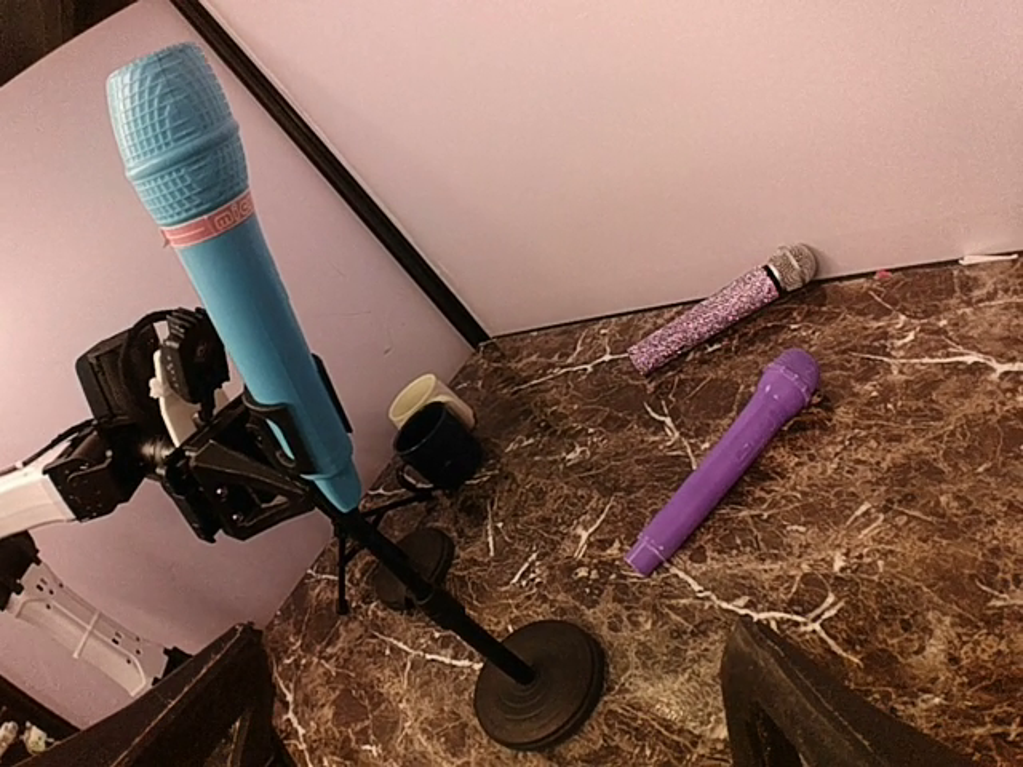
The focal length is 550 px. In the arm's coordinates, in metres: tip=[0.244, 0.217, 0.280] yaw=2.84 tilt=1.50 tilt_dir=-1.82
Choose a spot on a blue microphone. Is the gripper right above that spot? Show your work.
Blue microphone: at (240, 272)
Where the gripper would land: below the image
Gap right in the image ≈ -0.061 m
Gap up in the image ≈ 0.130 m
Image right, in the arm's axes = (cos(yaw), sin(yaw)) = (cos(2.84), sin(2.84)) = (-0.955, 0.297)
Image up, in the arm's axes = (-sin(yaw), cos(yaw)) = (-0.297, -0.955)
Move = gap right × image right + gap up × image up = -0.061 × (-0.955, 0.297) + 0.130 × (-0.297, -0.955) = (0.020, -0.142) m
Goal = tip + move = (0.244, 0.217) + (0.020, -0.142) = (0.264, 0.075) m
Length of the move = √(0.020² + (-0.142)²) = 0.143 m
Lined up (within 0.02 m)? 0.143 ≥ 0.02, so no
